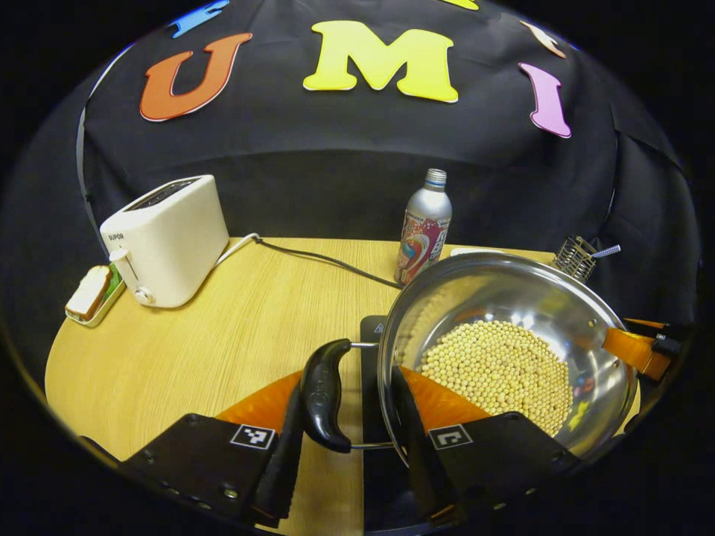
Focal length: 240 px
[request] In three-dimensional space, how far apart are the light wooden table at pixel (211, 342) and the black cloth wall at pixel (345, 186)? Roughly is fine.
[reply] Straight line: 45 centimetres.
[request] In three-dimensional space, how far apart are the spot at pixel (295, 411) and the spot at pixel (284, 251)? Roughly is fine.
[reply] Straight line: 35 centimetres.
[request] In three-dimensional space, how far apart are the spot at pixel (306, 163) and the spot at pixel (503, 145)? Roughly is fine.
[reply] Straight line: 49 centimetres.
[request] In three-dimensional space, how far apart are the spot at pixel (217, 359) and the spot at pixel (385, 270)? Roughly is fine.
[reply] Straight line: 28 centimetres.
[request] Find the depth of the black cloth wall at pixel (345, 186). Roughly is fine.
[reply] Around 52 centimetres.
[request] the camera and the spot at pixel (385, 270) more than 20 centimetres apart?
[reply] Yes
